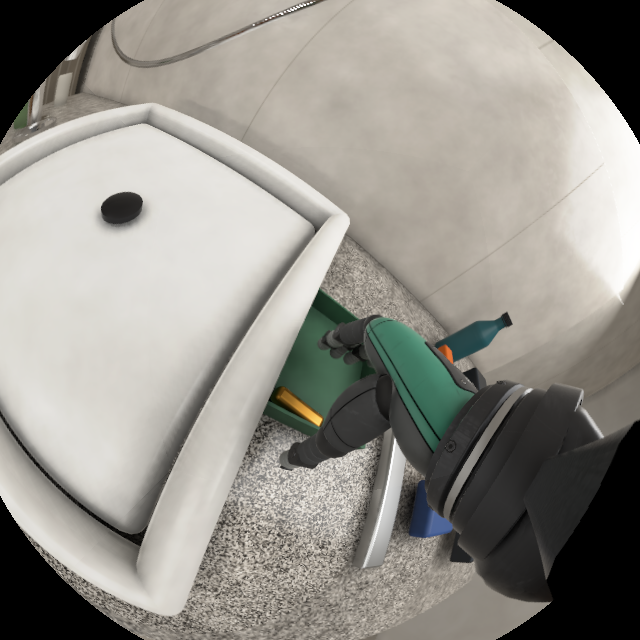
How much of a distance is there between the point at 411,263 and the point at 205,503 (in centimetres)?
54.4

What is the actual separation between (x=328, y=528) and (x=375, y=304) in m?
0.37

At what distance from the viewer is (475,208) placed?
337 mm

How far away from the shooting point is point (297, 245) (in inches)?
12.71

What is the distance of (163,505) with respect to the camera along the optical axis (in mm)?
73

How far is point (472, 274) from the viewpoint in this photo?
44.1 centimetres

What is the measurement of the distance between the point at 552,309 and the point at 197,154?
0.98m

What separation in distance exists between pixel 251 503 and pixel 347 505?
11.3 centimetres

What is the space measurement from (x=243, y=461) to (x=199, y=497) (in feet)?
0.27

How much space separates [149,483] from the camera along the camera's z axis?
0.09 meters

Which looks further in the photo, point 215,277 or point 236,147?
point 236,147

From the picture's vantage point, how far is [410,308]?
19.62 inches

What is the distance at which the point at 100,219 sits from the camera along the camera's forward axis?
14.2 cm

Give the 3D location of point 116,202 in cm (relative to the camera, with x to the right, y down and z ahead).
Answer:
(-23.1, -13.3, 14.7)

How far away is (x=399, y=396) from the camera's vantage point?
8.1 centimetres

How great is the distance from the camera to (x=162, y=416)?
0.13 metres

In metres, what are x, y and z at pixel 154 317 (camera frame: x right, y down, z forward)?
(-0.145, -0.002, 0.155)

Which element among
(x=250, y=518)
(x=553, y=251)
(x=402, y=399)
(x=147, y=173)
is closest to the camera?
(x=402, y=399)

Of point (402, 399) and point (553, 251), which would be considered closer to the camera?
point (402, 399)

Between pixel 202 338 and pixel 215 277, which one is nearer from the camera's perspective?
pixel 202 338

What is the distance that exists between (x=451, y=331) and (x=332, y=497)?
0.57 metres

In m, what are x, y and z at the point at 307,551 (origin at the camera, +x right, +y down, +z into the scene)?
(-0.013, 0.236, 0.135)

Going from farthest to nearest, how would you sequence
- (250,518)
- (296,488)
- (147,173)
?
(147,173)
(296,488)
(250,518)
